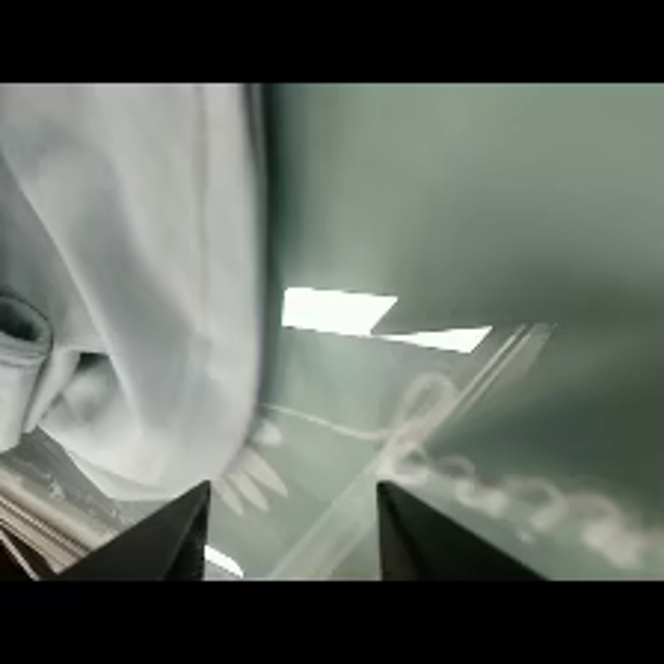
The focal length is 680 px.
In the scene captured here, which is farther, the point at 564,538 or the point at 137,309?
the point at 137,309

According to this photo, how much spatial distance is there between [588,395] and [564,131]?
0.162 ft

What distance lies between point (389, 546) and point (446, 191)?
9.9cm

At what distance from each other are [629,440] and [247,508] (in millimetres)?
163

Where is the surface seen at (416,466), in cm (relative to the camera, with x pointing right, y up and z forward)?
(3.3, -2.5, 17.4)

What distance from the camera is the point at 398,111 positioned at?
0.12 metres

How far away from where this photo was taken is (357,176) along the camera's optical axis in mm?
131

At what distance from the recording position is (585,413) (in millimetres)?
129

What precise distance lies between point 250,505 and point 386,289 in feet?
0.46

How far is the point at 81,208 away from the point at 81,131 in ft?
0.09

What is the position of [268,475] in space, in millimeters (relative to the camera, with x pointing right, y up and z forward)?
(-7, -37, 235)

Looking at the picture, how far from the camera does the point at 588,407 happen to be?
128 millimetres

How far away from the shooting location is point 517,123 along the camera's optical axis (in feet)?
0.34

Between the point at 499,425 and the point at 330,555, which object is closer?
the point at 499,425

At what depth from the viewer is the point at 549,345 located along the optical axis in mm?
125

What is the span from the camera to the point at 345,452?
19.3 centimetres

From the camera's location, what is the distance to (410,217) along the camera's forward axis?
0.13 meters

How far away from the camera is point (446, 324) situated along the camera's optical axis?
138 millimetres

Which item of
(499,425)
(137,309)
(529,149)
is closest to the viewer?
(529,149)

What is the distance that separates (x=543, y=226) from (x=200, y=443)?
0.540 ft

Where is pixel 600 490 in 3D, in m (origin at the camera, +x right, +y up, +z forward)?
(0.063, -0.025, 0.138)

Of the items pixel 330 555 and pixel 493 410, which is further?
pixel 330 555

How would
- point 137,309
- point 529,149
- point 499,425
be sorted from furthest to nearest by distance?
point 137,309 → point 499,425 → point 529,149
